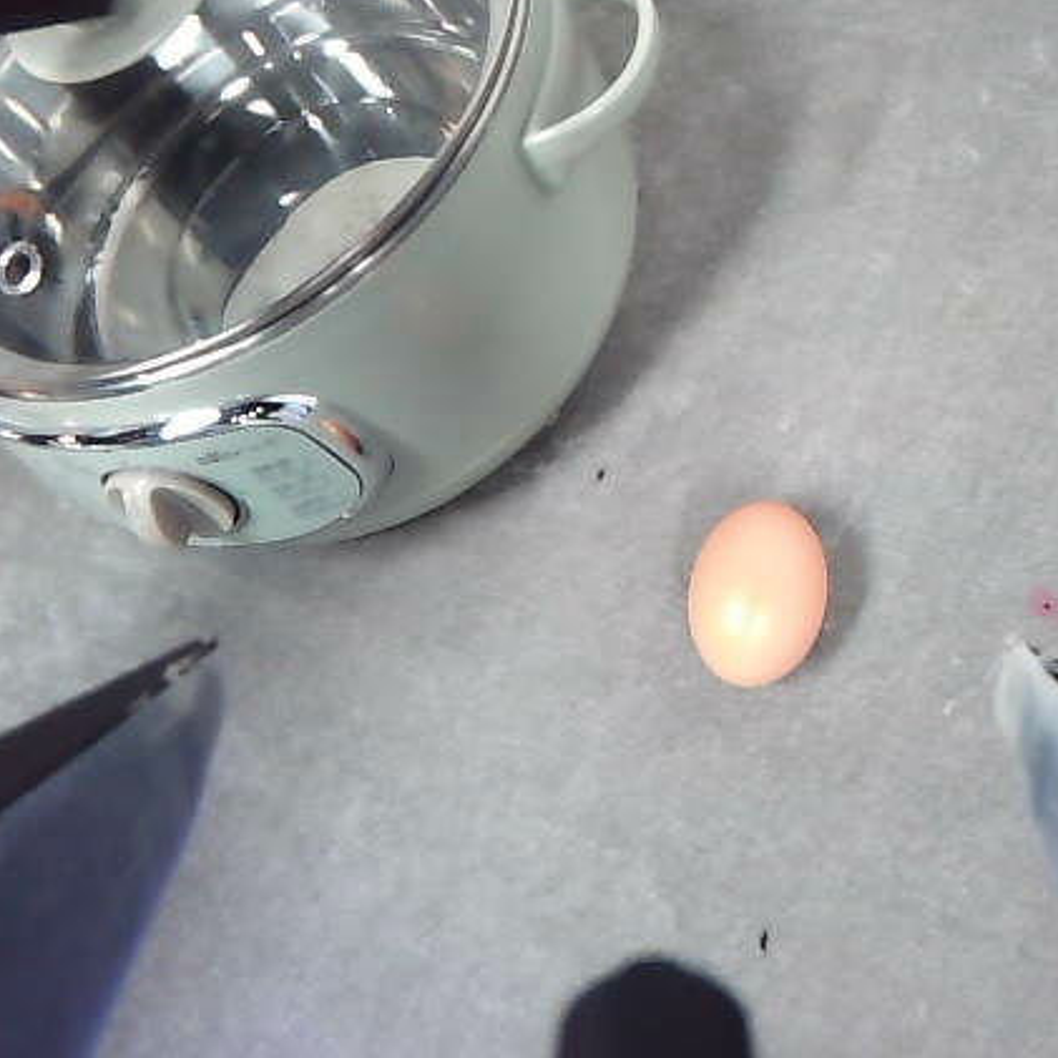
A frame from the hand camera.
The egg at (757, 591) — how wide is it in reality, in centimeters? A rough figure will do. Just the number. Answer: 4
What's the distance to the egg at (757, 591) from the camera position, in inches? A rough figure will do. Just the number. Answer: 13
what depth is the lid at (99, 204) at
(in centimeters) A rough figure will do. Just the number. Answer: 42
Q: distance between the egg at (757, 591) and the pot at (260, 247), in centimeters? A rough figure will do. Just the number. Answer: 26
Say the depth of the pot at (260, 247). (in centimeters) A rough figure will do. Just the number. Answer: 47
